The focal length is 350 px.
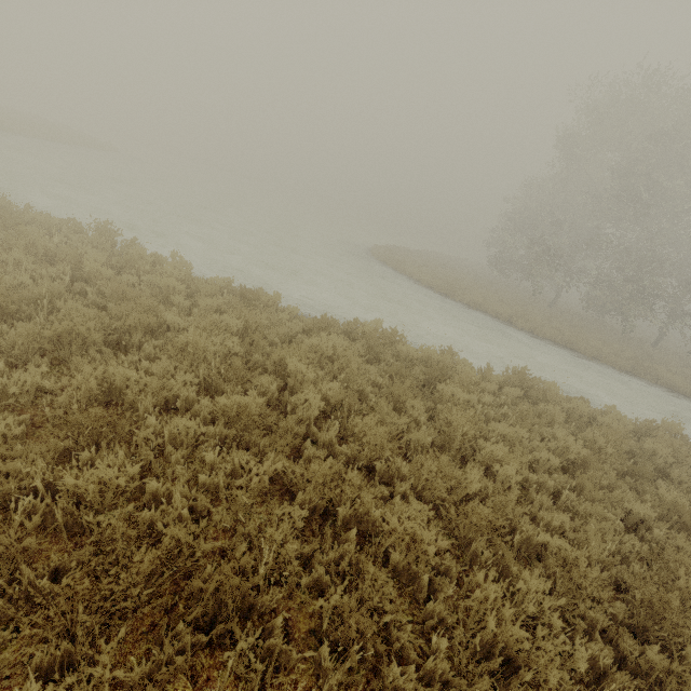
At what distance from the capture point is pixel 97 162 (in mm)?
25578

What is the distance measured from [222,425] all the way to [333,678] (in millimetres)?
2781

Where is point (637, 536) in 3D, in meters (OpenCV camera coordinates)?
(4.65, 3.04, 5.50)

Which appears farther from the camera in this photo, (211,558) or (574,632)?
(574,632)

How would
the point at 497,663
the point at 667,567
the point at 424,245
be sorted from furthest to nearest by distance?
the point at 424,245
the point at 667,567
the point at 497,663

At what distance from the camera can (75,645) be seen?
7.65 ft

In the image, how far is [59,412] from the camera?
348cm

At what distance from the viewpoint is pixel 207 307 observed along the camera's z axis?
23.6 ft

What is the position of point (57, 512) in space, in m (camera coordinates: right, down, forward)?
(-2.51, 1.45, 3.01)

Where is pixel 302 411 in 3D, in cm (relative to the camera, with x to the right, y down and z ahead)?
(-68, 105, 548)

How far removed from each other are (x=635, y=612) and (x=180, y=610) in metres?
4.76

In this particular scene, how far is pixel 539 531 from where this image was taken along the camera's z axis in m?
4.59

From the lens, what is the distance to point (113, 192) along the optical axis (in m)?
18.4

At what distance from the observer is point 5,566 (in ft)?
8.08

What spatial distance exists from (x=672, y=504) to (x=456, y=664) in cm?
552

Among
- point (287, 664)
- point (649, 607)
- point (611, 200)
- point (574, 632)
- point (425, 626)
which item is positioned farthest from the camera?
point (611, 200)

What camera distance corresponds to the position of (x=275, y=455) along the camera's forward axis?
423 centimetres

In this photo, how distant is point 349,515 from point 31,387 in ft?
13.1

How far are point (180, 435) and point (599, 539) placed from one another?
18.3 feet

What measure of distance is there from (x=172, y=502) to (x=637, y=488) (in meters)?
8.08

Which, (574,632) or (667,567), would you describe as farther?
(667,567)

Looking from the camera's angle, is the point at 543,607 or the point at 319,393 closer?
the point at 543,607

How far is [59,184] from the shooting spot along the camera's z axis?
16375 mm
